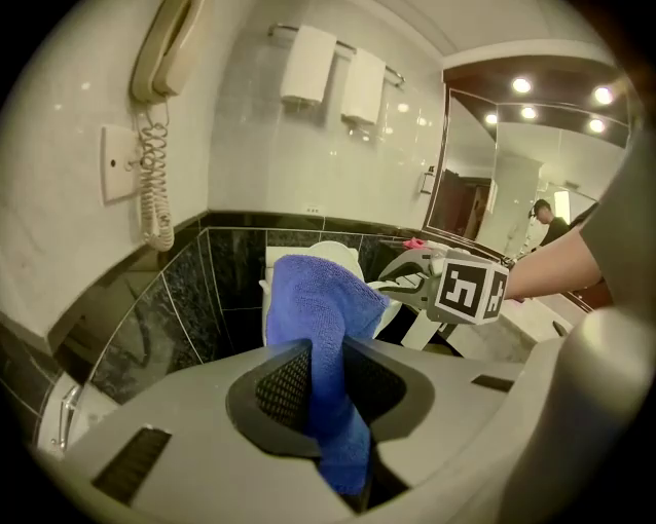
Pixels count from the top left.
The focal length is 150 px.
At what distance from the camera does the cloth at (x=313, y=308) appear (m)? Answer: 0.098 meters
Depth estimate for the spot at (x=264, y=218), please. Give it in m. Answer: 0.567 meters
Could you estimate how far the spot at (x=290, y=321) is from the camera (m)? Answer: 0.101 meters
